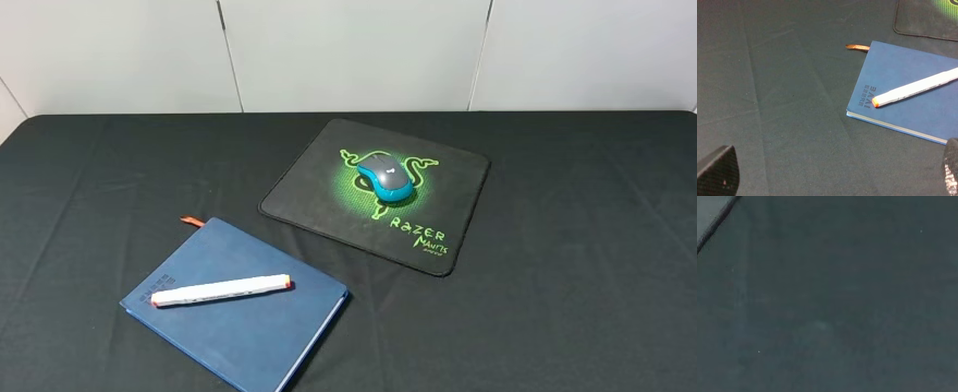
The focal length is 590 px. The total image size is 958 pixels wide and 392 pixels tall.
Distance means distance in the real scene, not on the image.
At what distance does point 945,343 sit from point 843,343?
74 mm

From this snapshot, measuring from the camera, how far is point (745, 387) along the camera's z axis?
41.8 centimetres

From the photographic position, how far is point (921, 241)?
1.627 feet

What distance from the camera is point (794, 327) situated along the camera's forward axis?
0.448 metres

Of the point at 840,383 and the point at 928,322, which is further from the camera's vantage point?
the point at 928,322

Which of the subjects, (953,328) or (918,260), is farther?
(918,260)

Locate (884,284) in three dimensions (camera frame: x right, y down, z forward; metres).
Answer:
(0.045, -0.007, 0.468)

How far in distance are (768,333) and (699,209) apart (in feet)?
0.519

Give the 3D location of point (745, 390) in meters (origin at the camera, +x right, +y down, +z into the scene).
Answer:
(-0.058, 0.067, 0.416)

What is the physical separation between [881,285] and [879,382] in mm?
88

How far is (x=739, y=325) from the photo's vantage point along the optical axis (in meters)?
0.453

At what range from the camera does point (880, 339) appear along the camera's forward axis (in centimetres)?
43.4

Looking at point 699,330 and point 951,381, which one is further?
point 699,330

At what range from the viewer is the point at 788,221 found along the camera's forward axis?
0.524 m

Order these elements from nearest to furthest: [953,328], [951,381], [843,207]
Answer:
[951,381], [953,328], [843,207]

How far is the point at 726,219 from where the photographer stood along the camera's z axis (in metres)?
0.532

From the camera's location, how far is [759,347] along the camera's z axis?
0.438 m

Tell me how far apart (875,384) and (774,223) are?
18.7cm

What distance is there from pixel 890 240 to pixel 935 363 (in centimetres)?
12.7

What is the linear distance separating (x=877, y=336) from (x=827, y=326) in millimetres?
39

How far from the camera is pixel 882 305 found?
454 millimetres

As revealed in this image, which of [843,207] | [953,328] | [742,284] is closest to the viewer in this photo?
[953,328]

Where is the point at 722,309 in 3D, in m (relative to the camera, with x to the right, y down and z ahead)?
(-0.082, 0.012, 0.465)
